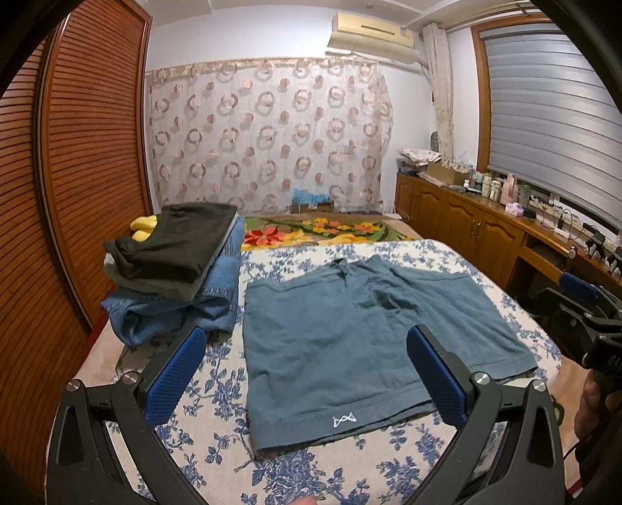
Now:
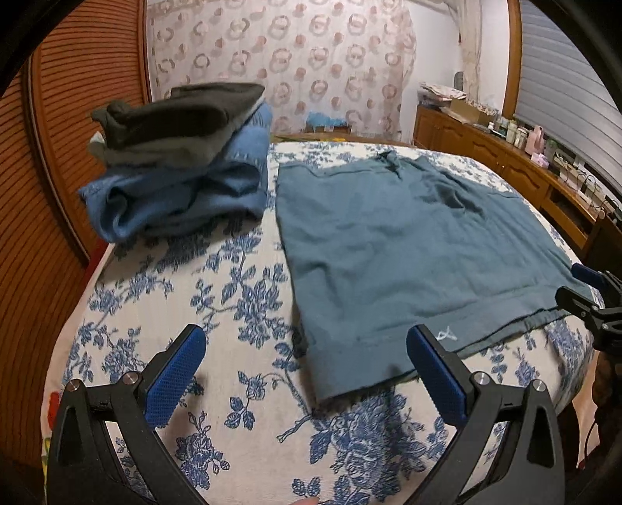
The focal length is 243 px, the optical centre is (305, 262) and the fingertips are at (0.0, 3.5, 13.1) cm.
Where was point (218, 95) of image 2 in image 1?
[196, 243]
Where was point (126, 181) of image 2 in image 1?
[138, 306]
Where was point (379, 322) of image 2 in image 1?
[300, 409]
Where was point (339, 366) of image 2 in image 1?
[269, 433]
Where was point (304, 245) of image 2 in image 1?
[258, 355]
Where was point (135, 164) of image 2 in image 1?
[141, 291]
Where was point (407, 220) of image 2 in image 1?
[339, 331]
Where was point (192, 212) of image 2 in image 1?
[184, 329]
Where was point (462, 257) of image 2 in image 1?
[382, 356]
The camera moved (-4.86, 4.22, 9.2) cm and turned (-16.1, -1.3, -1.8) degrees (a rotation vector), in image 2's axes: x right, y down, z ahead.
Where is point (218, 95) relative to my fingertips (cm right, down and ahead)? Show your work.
In image 1: (196, 243)
Lens distortion: too large to triangulate
Estimated depth ≈ 15.3 cm
Right of the camera ≈ -7.0 cm
Down from the camera ≈ -13.6 cm
From the fingertips = (right, down, depth) - fingertips = (-7.0, -13.6, 15.3) - (0.0, 3.5, 13.1) = (-7.0, -17.1, 2.2) cm
Between the fingers? no
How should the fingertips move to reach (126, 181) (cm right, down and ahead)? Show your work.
In image 1: (138, 306)
Lens distortion: too large to triangulate
Estimated depth ≈ 14.3 cm
Right of the camera ≈ -13.9 cm
Down from the camera ≈ -6.3 cm
From the fingertips = (right, down, depth) - fingertips = (-13.9, -6.3, 14.3) - (0.0, 3.5, 13.1) = (-13.9, -9.8, 1.2) cm
Between the fingers? no
